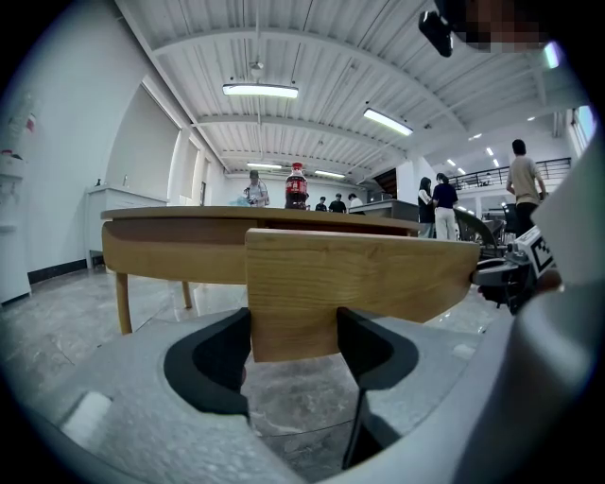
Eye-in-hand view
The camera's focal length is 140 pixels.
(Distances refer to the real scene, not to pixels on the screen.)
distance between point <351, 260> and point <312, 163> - 527.1cm
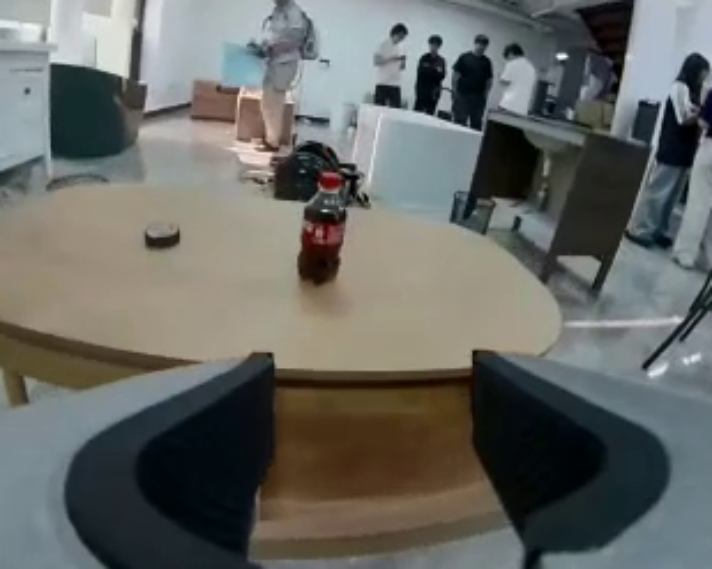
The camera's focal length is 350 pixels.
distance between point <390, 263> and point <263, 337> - 27.3cm
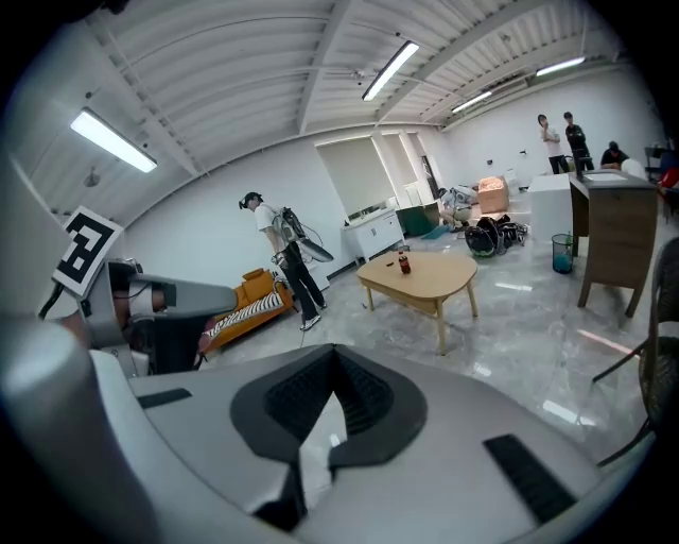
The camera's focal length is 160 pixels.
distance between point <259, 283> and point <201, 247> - 124.6cm
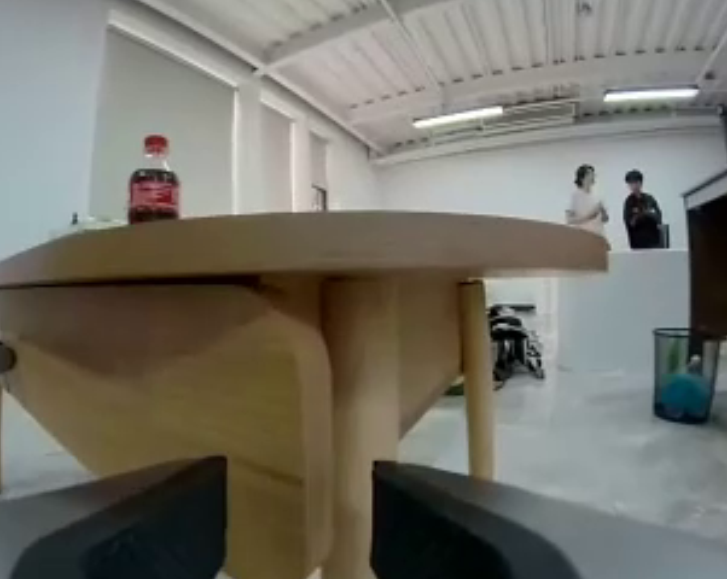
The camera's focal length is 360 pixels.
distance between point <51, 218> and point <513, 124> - 553.4cm
